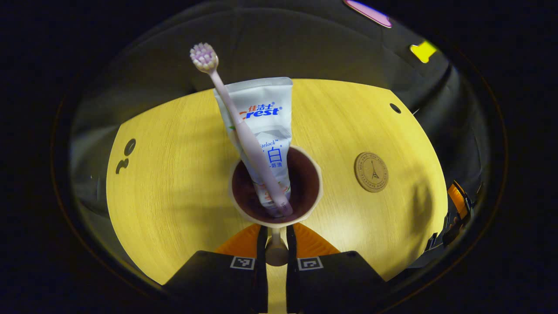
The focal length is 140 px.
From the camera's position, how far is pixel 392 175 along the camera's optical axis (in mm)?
236

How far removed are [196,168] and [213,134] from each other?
0.260 ft

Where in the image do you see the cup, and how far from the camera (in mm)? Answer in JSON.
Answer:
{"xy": [306, 185], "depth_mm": 118}

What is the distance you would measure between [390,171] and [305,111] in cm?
25.1

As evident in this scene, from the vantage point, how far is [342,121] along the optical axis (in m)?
0.29

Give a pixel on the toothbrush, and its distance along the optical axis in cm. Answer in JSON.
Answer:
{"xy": [244, 130], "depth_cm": 8.1}

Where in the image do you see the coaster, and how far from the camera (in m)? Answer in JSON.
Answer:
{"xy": [371, 172], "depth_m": 0.235}

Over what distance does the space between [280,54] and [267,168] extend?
289mm

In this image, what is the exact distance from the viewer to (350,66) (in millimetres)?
268

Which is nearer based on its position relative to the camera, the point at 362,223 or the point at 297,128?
the point at 362,223

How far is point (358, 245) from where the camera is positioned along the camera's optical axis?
171mm

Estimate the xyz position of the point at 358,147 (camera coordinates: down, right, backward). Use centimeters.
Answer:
(-3.0, 16.9, -25.9)

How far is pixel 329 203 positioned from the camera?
0.21m

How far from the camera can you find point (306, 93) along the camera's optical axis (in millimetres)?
316

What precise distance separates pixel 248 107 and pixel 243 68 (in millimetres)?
260

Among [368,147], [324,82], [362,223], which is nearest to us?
[362,223]

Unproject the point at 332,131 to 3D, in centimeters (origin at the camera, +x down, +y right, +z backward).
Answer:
(-6.7, 11.1, -27.0)

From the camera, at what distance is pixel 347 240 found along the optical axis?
17.8cm

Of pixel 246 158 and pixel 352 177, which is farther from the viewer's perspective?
pixel 352 177

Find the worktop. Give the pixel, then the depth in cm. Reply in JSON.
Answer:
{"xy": [174, 174], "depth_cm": 19.8}

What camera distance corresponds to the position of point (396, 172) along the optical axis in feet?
0.79
